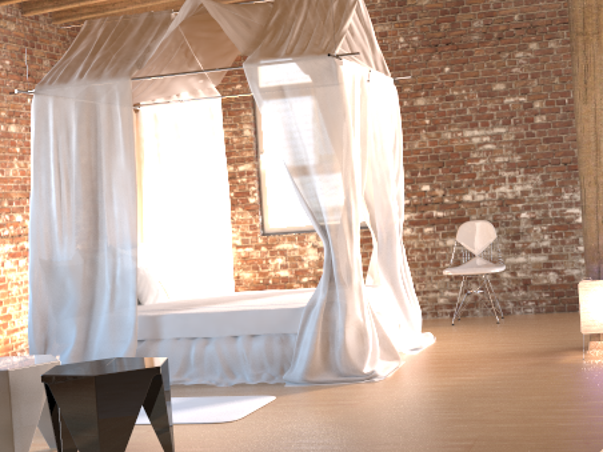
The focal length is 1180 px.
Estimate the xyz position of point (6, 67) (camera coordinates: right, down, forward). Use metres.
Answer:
(-2.64, -1.41, 10.43)

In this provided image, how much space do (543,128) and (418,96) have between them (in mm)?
1193

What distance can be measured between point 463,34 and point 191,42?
2.95m

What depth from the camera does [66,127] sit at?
8.11 m

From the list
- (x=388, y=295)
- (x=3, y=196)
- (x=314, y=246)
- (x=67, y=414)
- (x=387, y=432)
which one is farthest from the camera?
(x=314, y=246)

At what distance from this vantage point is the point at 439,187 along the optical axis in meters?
11.0

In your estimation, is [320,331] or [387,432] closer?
[387,432]

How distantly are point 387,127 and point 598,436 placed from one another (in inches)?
156

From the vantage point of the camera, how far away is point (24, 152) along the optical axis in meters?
10.7

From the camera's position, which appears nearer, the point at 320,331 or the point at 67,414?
the point at 67,414

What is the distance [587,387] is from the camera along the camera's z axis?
22.0 ft

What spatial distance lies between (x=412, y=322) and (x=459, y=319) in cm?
194

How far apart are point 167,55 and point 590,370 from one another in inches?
160

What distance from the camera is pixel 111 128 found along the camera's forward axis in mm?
8047

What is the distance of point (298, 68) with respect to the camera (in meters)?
7.66

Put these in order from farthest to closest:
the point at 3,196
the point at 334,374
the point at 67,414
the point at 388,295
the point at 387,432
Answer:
the point at 3,196 > the point at 388,295 > the point at 334,374 > the point at 387,432 > the point at 67,414

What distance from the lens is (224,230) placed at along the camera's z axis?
32.2 feet

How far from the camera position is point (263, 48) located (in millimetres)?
7922

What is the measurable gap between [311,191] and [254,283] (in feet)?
12.6

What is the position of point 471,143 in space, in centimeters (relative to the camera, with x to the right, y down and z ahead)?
(157, -76, 1090)

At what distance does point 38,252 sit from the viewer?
8.14 meters

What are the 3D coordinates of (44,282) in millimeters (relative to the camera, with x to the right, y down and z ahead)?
(-1787, 391, 8165)

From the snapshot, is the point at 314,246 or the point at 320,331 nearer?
the point at 320,331
